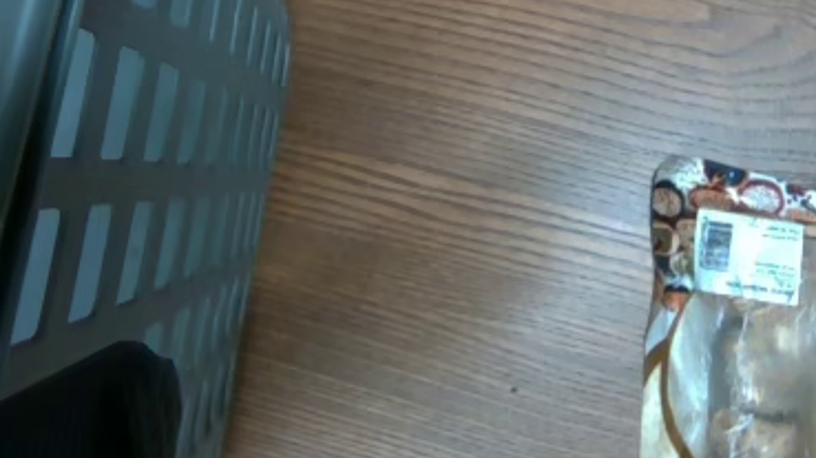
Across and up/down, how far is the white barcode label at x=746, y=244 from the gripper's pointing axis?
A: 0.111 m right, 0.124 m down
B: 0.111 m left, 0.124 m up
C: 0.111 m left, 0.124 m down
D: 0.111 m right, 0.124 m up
A: 0.111 m right, 0.124 m down
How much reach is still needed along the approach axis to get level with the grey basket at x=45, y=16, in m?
0.032 m
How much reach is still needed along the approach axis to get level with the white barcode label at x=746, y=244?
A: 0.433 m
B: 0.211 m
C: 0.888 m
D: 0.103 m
B: 0.211 m
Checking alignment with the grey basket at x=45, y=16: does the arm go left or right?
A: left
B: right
A: left
